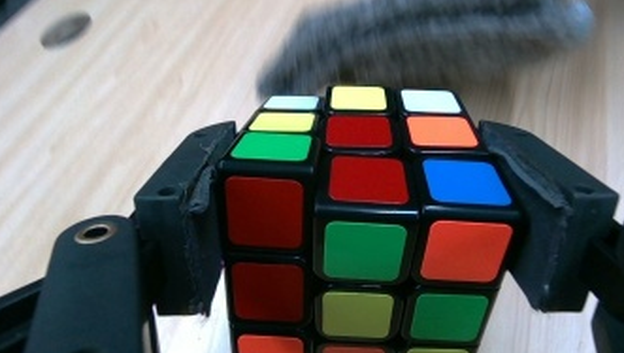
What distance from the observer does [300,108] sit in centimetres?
10.5

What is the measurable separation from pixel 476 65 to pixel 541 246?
15.8 cm

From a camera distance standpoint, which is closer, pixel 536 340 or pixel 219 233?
pixel 219 233

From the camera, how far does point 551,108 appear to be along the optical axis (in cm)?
21.6

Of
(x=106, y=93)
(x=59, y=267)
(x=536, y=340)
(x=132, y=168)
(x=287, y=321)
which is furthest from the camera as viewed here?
(x=106, y=93)

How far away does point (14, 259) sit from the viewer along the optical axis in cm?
24.5

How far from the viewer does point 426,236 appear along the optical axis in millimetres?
77

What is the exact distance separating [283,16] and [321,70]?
123 millimetres

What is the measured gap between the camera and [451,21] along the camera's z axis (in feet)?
0.632

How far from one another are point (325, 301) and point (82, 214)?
0.713 ft

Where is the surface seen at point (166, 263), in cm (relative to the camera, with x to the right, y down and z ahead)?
(-2.6, 1.6, 7.6)

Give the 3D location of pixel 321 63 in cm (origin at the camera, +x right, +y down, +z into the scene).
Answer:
(0.5, -6.1, 21.8)

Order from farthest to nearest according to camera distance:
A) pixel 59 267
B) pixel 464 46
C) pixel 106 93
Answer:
1. pixel 106 93
2. pixel 464 46
3. pixel 59 267

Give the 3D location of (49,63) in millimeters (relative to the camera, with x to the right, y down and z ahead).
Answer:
(-225, -98, 357)

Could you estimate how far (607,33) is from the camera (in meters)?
0.237

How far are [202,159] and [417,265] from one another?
48 mm

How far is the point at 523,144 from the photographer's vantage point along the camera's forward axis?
8.7 centimetres

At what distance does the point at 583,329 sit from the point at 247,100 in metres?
0.220

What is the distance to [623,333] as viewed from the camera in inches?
2.56

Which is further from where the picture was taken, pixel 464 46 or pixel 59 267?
pixel 464 46

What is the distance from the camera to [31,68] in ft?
1.178
